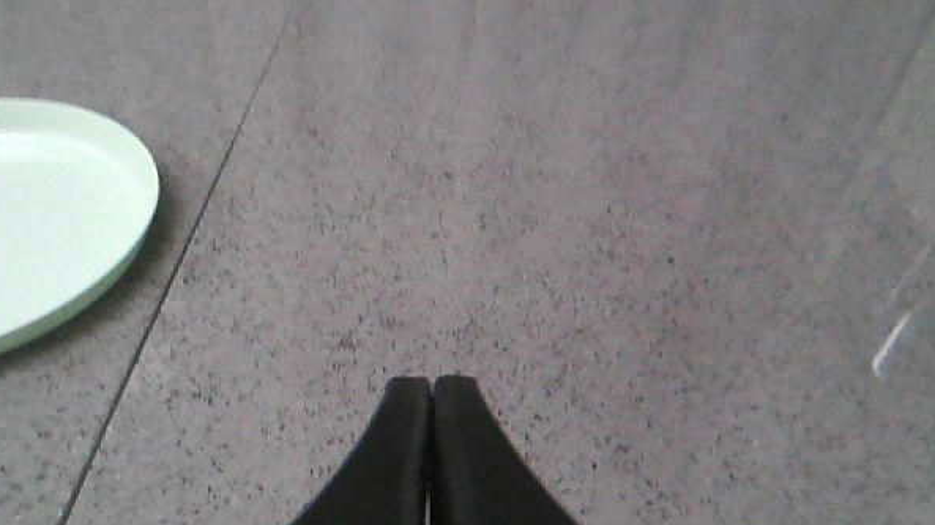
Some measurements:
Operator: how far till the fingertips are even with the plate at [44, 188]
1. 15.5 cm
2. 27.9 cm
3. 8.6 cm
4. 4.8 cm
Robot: 2
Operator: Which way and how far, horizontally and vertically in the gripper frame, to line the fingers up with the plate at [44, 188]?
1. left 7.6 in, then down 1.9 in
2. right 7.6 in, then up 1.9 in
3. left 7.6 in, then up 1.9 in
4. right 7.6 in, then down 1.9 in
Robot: 1
